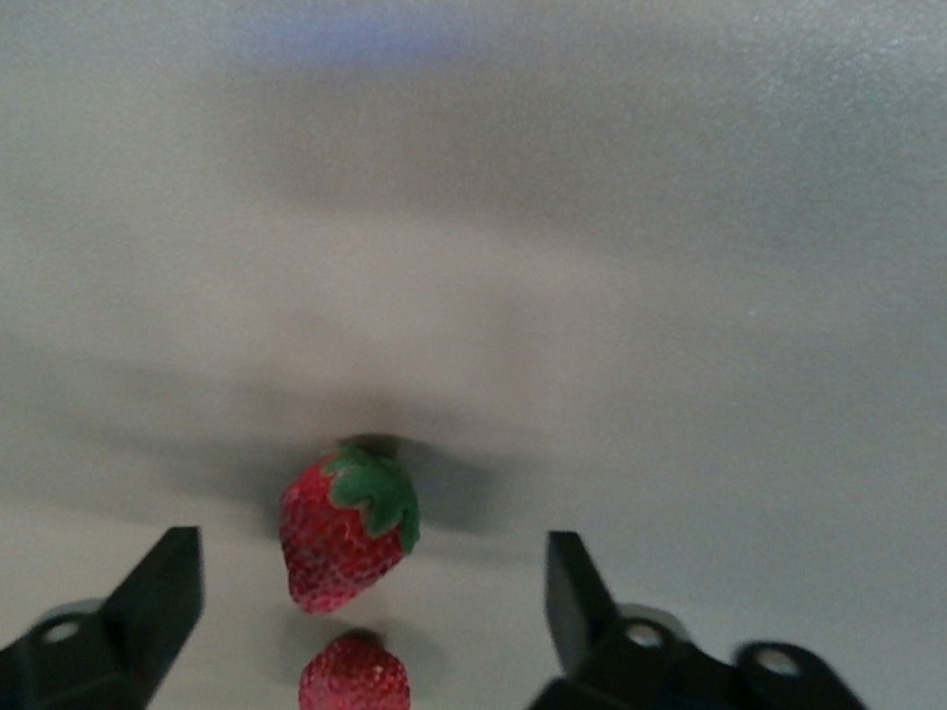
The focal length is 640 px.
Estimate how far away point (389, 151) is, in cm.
13.0
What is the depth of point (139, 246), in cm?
14.0
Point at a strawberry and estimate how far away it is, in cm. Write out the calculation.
Location: (349, 511)
Endpoints: (288, 570), (404, 472)
Apparent size = sqrt((404 - 288)^2 + (570 - 472)^2) = 152 px
Physical size ≈ 3.4 cm
Depth = focal length * physical size / apparent size = 640 * 3.4 / 152 = 14.3 cm
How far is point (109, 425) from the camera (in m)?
0.160
